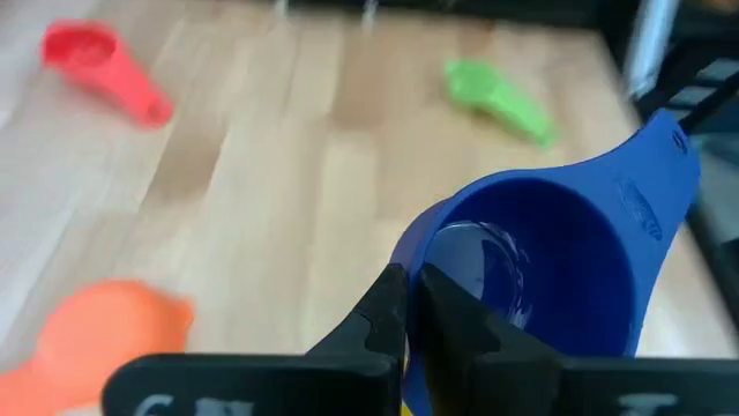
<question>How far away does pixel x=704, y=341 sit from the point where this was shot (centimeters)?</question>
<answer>27.9 cm</answer>
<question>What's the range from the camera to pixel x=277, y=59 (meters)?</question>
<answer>0.405 m</answer>
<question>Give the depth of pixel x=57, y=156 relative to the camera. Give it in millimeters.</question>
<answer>314 mm</answer>
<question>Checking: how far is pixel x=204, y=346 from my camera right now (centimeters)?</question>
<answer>24.6 cm</answer>
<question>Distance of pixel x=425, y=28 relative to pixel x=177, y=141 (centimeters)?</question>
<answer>31.8 cm</answer>
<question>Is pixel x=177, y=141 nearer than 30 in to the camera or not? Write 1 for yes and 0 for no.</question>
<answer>1</answer>
